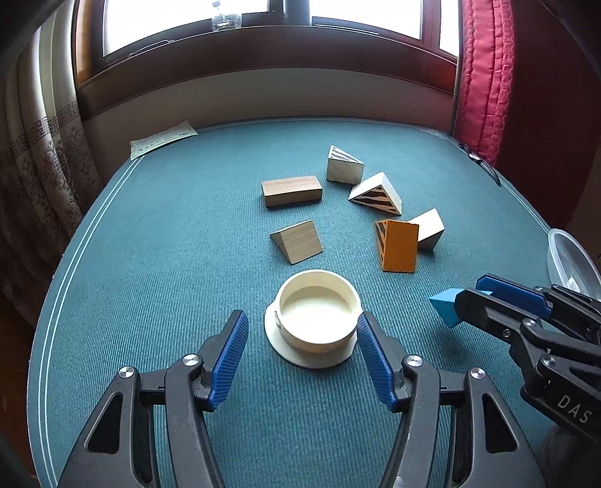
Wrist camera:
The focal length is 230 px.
**If you extend the line from the brown wedge through the orange block @ (398, 246) beyond the orange block @ (398, 246), does it keep heading right or left horizontally?**
right

**Quick one: tapping the orange block @ (398, 246) to move it farther from the brown wedge. right or left side, as seen in the image?**
left

**If the rule is 'grab the cream cup unless it is closer to the camera than the brown bar', should the cream cup be grabbed?**
no

**If the camera focused exactly on the brown bar, would the cream cup be blurred because it lies behind the focus or in front of the focus?**
in front of the focus

